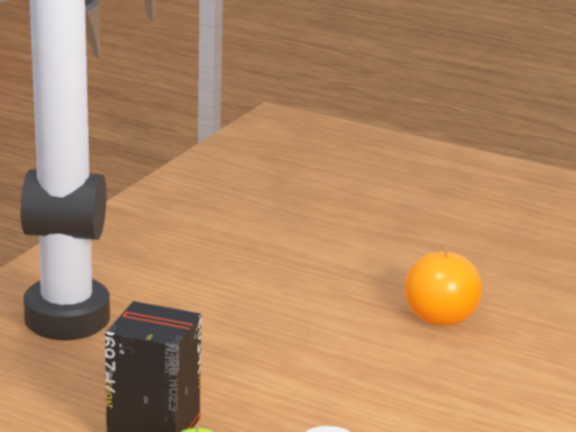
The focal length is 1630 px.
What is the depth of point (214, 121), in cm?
333.5
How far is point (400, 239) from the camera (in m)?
1.965
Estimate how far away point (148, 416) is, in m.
1.517
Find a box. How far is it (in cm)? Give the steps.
Location: (153, 370)
Endpoints: (105, 366), (200, 366)
Size in the image = 200 - 105 = 95 px
Real size: about 9.4 cm
Distance from the camera = focal length * real size / size in the image = 1630 * 9.4 / 95 = 161.3 cm
